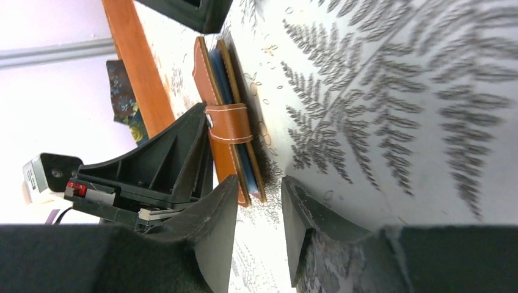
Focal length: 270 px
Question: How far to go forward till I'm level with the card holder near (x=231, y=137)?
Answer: 2.2 cm

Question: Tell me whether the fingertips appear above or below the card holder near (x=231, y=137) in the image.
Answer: below

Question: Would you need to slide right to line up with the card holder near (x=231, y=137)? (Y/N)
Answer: N

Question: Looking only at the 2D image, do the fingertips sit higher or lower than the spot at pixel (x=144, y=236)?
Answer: higher

